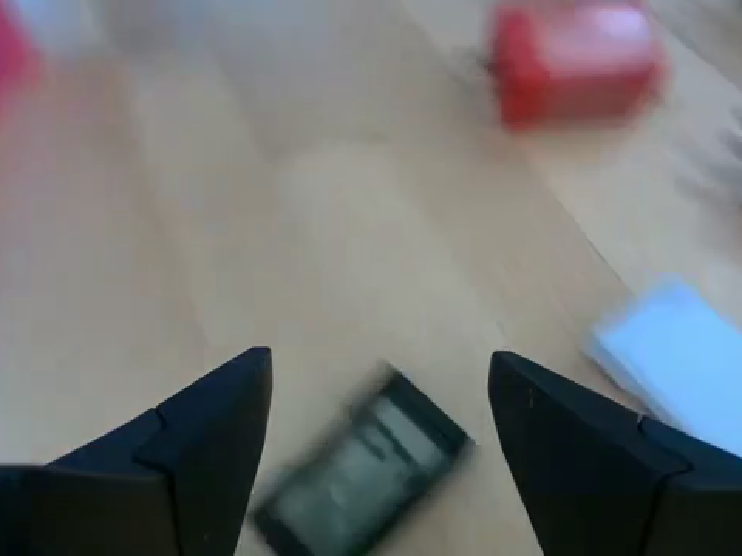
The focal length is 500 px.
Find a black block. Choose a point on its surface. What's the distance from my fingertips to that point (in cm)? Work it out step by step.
Where the fingertips would meet: pixel (378, 370), depth ≈ 11.0 cm
Black block: pixel (364, 474), depth ≈ 14.6 cm
Ahead = object depth - fingertip depth = 14.6 - 11.0 = 3.6 cm
Right of the fingertips ≈ -0.1 cm
Down from the fingertips ≈ 3.7 cm
Total distance = √(ahead² + right² + down²) = √(3.6² + (-0.1)² + 3.7²) = 5.2 cm
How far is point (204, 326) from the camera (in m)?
0.184
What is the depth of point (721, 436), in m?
0.137
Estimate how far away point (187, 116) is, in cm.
23.1
